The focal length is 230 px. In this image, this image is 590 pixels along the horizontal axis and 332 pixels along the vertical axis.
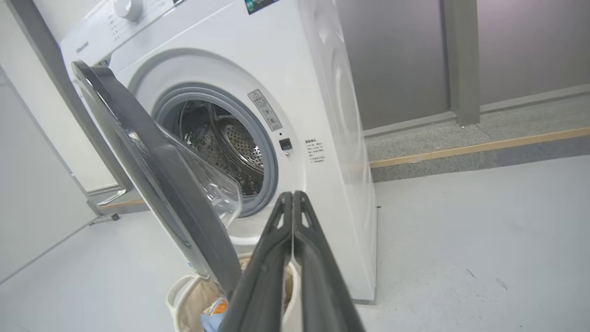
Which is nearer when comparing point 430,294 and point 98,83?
point 98,83

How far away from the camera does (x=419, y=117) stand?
1.23 meters

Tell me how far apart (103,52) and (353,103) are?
65.2 centimetres

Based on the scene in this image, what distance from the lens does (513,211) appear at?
70.2cm

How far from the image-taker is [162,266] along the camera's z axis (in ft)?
3.54

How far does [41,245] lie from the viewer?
1549 millimetres

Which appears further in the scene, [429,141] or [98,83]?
[429,141]

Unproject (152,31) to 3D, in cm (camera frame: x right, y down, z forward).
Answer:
(-26.5, -25.1, 41.8)

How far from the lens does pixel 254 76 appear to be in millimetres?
399

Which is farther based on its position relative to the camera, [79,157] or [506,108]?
[79,157]

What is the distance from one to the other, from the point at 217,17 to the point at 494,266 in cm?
85.2

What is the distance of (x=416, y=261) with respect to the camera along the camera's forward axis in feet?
2.17

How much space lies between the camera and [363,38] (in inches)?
43.95

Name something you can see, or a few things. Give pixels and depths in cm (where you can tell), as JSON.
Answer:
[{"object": "drum", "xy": [221, 143], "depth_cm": 75.8}, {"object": "door", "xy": [162, 193]}, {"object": "washing machine", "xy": [322, 92], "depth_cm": 39.0}]

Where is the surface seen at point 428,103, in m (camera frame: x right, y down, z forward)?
(0.716, -0.320, 1.186)

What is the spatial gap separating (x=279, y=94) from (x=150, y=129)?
0.23 metres

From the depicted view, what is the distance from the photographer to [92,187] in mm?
2013

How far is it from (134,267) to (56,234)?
1.10 meters
